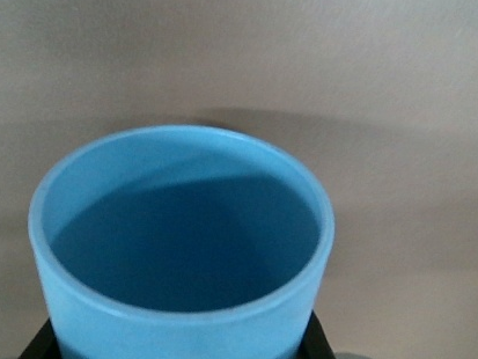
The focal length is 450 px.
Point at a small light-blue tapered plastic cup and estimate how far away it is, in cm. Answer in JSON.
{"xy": [183, 237], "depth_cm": 15.9}
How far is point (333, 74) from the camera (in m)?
0.15
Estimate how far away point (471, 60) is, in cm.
15.0
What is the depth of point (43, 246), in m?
0.10
